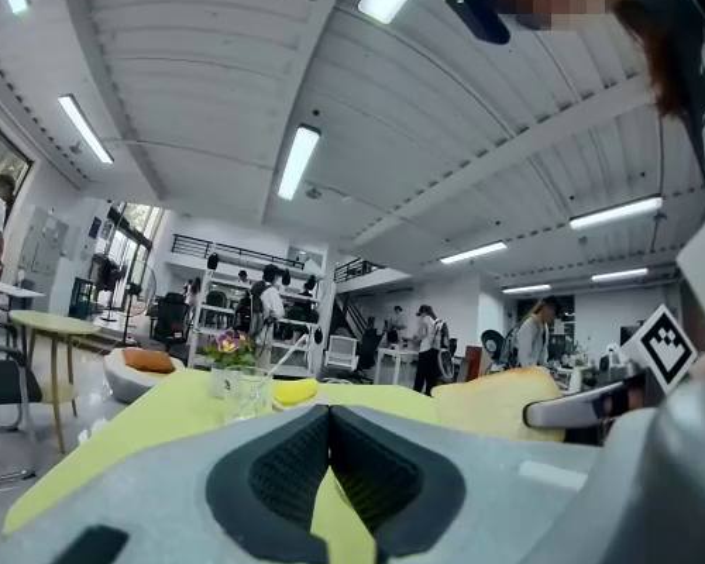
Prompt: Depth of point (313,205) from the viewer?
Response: Around 11.0ft.

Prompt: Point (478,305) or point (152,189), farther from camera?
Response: Point (478,305).

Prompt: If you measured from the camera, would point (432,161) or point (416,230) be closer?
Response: Point (432,161).

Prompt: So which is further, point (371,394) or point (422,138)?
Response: Point (422,138).

